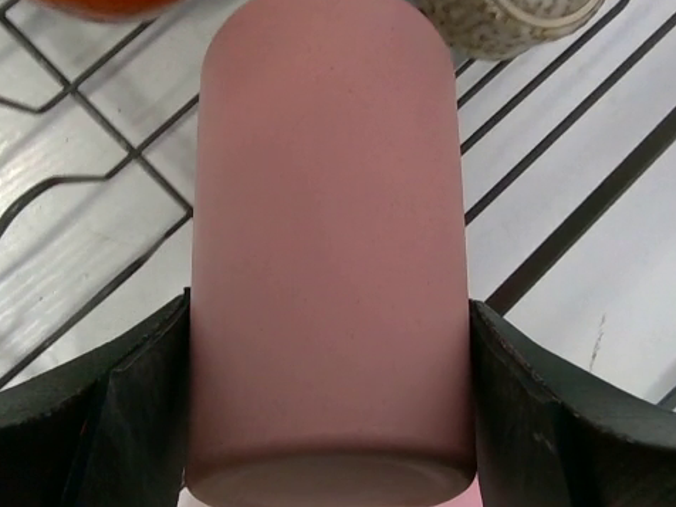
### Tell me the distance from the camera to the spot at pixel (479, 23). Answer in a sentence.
The spot at pixel (479, 23) is at a depth of 20.0 centimetres.

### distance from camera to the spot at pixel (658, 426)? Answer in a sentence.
The estimated depth of the spot at pixel (658, 426) from the camera is 6.6 centimetres.

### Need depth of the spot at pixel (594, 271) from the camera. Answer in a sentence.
The distance from the camera to the spot at pixel (594, 271) is 31.1 centimetres.

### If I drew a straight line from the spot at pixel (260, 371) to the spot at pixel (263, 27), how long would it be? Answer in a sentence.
Between the spot at pixel (260, 371) and the spot at pixel (263, 27), the distance is 8.0 centimetres.

